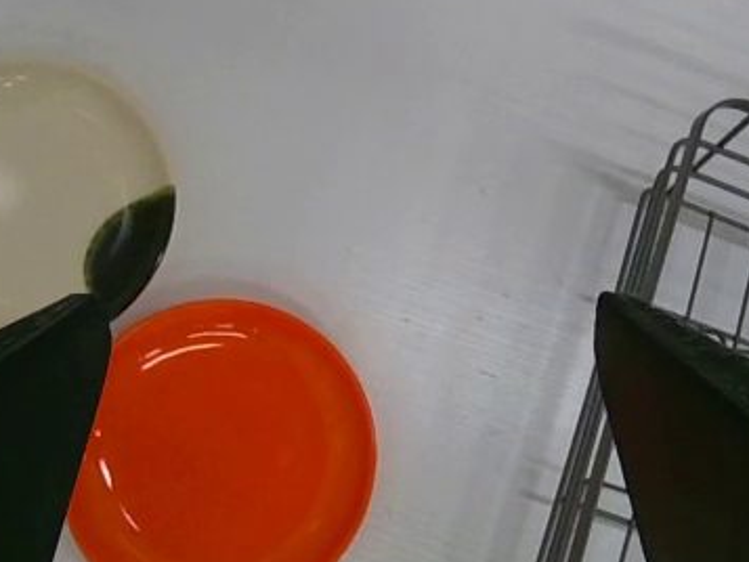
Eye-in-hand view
[request] gap between jaw tips and the orange plate at <229, 466>, in centimeters? A rough figure will do. Tell me briefly.
[reply] The orange plate at <229, 466> sits 28 cm from the gripper's fingertips.
[request] Is the cream plate at <15, 189> located on the left relative to the gripper in this image? Return a boolean.
[reply] true
[request] In this picture, how far from the camera is the cream plate at <15, 189>, in centimeters? A rough figure will do. Tell me briefly.
[reply] Along the camera's viewing axis, the cream plate at <15, 189> is 42 cm out.
